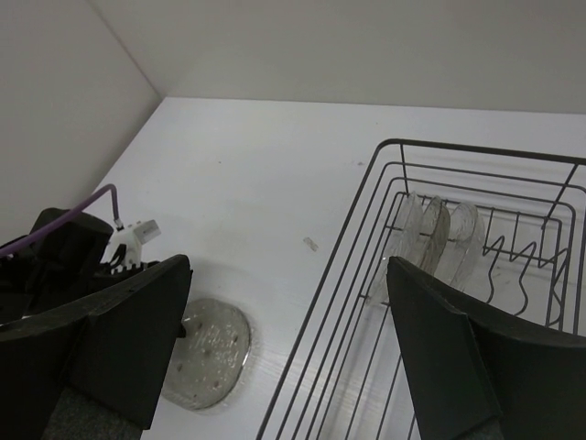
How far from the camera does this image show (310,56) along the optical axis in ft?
2.11

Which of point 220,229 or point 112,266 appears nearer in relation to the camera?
point 112,266

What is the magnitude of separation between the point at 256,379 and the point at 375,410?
0.511ft

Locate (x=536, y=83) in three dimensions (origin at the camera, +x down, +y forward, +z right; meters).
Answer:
(-0.198, 0.527, 0.348)

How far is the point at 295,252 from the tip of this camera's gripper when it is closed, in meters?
0.41

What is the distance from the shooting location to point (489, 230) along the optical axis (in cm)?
48.2

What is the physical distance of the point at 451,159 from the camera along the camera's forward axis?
56.2 cm

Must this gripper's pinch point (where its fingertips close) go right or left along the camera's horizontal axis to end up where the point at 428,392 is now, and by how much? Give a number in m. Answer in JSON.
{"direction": "right", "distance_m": 0.041}

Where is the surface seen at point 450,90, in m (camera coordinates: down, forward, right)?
(-0.211, 0.592, 0.249)

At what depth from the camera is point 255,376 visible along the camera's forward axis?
0.47 meters

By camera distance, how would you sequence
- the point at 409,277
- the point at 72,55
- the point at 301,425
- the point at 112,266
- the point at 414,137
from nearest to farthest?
the point at 409,277 < the point at 301,425 < the point at 112,266 < the point at 414,137 < the point at 72,55

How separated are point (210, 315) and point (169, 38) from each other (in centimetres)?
57.4

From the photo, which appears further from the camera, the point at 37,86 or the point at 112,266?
the point at 37,86

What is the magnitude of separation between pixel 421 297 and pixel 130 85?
93.8cm

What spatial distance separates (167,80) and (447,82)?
25.29 inches

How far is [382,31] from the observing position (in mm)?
552

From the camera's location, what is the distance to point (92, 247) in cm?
38.5

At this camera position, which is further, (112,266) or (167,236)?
(167,236)

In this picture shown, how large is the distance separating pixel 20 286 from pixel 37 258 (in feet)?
0.10

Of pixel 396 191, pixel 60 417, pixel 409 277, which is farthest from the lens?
pixel 396 191

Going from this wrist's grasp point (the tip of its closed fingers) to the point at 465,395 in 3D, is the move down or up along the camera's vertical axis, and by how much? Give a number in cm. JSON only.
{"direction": "down", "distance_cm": 2.0}

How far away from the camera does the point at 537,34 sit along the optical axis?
0.47m

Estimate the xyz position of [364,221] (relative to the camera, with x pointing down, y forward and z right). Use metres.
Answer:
(0.006, 0.549, 0.097)

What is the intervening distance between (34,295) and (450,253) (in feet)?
1.48

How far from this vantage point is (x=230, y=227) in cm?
62.1

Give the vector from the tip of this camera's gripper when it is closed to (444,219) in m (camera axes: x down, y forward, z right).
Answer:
(-0.017, 0.218, 0.153)

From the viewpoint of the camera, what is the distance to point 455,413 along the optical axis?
8.2cm
